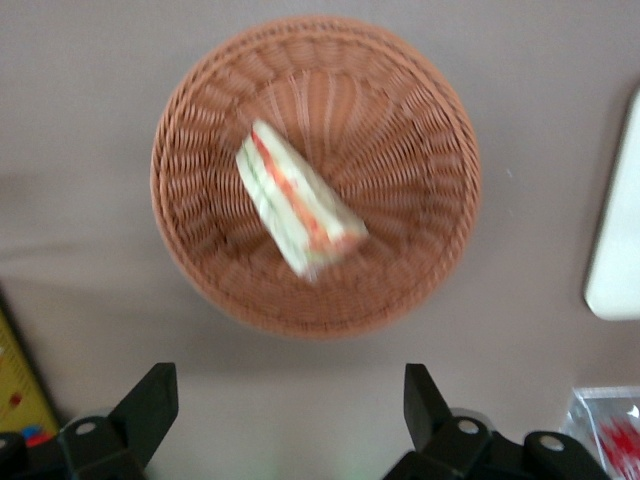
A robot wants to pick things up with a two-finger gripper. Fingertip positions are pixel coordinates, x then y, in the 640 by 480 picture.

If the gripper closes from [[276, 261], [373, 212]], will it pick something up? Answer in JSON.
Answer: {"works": true}

